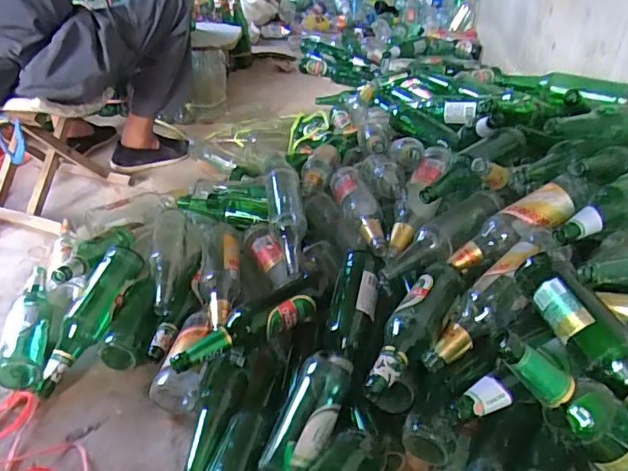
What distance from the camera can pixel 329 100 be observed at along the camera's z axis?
6.140ft

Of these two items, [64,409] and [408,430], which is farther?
[64,409]

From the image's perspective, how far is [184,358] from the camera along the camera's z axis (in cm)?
72.1

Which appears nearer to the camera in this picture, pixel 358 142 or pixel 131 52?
pixel 131 52

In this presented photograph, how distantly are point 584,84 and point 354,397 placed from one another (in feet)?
2.718

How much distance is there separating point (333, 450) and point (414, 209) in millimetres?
458

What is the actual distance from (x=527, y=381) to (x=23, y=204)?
3.950 feet

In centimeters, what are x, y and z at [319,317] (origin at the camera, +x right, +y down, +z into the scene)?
(0.8, 13.3, 80.9)

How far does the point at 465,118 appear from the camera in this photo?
1.190m

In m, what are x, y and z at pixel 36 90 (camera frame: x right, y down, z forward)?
(-0.539, -0.282, 0.961)

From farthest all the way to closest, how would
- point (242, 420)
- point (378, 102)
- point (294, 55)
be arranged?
point (294, 55) → point (378, 102) → point (242, 420)

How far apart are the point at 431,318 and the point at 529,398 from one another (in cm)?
16.6

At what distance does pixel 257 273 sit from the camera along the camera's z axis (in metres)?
0.954

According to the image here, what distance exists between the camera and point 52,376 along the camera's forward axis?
76.5 cm

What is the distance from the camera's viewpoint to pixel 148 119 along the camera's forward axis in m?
1.311

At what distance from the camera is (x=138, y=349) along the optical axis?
0.824m

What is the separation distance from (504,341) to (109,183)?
111.3 cm

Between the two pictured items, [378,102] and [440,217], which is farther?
[378,102]

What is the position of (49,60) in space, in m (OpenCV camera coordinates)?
(-0.518, -0.344, 0.970)

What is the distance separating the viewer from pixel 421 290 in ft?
2.414

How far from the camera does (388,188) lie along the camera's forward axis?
0.936 m

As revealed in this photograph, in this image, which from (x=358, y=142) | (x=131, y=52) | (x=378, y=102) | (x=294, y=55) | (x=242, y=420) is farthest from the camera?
(x=294, y=55)

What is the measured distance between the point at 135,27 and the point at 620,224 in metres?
1.029
